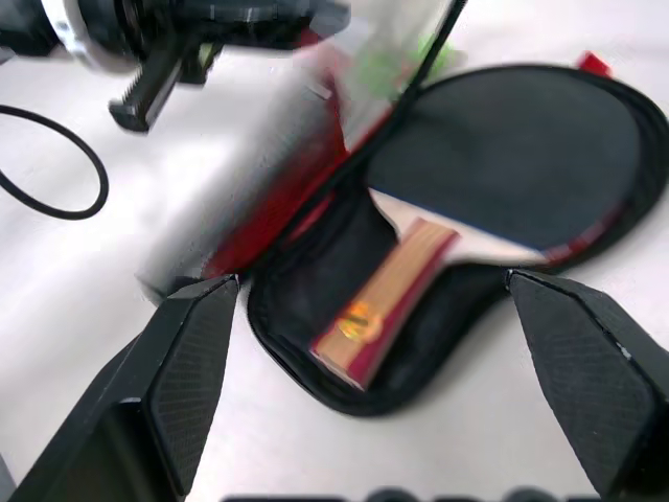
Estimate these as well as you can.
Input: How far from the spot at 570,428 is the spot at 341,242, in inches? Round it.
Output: 7 inches
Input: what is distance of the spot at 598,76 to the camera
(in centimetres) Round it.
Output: 28 centimetres
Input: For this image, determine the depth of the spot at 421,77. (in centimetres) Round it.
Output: 31 centimetres
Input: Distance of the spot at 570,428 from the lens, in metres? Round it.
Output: 0.08 metres
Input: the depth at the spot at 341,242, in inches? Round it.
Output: 10 inches
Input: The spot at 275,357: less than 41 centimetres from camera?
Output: yes
